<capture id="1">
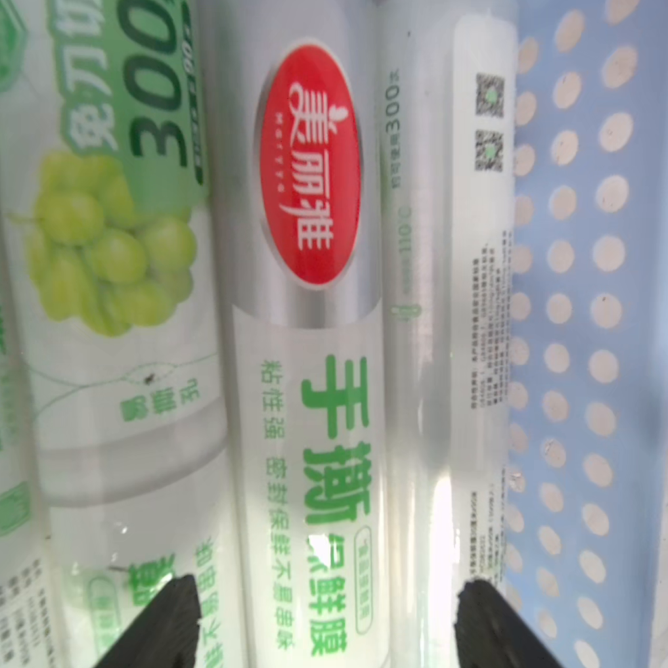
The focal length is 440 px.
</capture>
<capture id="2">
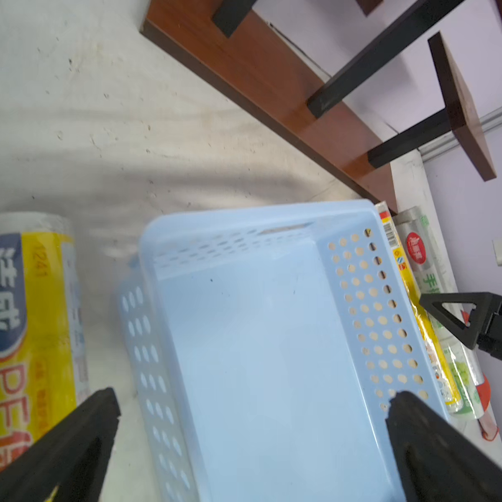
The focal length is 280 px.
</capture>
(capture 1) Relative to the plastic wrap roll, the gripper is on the left.
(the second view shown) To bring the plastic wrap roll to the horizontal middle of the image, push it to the right.
